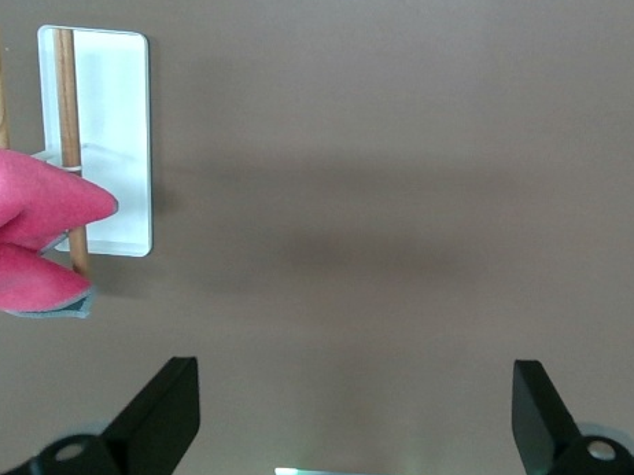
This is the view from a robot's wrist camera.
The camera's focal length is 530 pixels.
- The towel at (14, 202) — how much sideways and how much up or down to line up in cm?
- left by 28.0 centimetres, up by 1.4 centimetres
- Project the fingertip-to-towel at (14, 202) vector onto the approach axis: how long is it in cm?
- 24.1 centimetres
